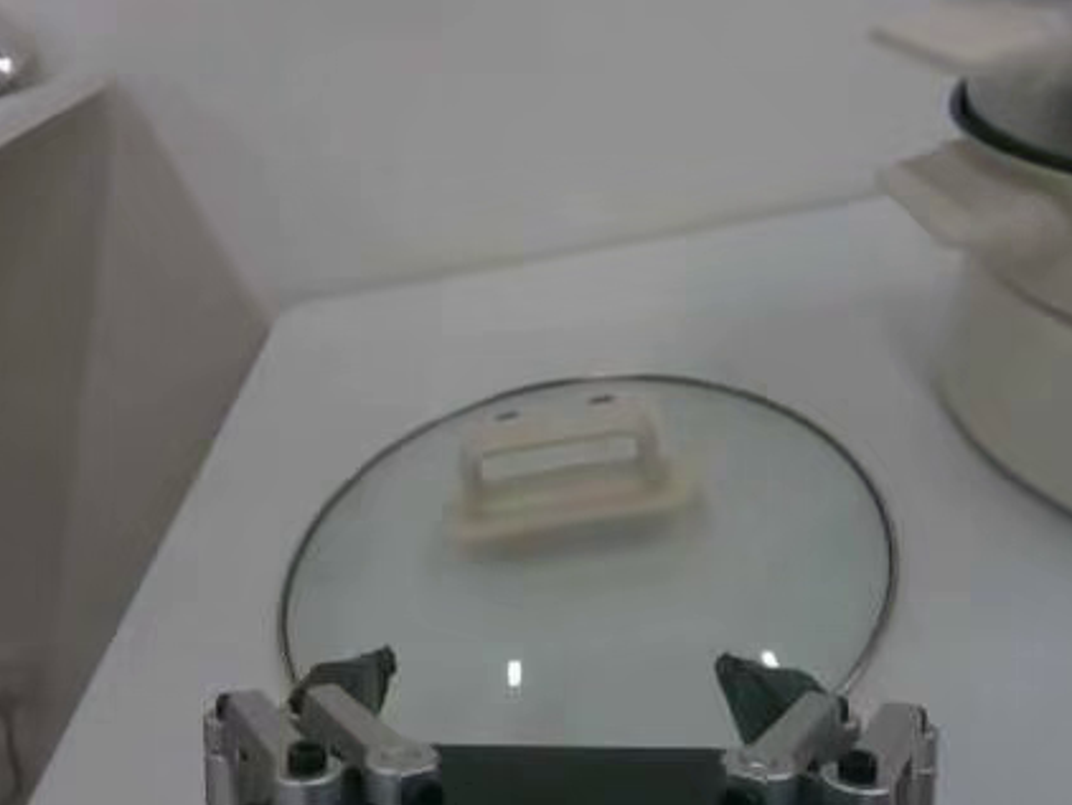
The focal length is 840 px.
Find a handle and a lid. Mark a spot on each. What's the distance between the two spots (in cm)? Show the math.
Handle: at (976, 206), depth ≈ 30.8 cm
Lid: at (610, 529), depth ≈ 39.7 cm
Offset in the image plane ≈ 17.9 cm
Depth offset = 39.7 - 30.8 = 8.9 cm
Distance = sqrt(offset in the image plane^2 + depth offset^2) = sqrt(17.9^2 + 8.9^2) = 20.0 cm
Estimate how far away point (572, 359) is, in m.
0.54
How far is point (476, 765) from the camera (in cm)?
15.4
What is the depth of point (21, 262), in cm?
68.6
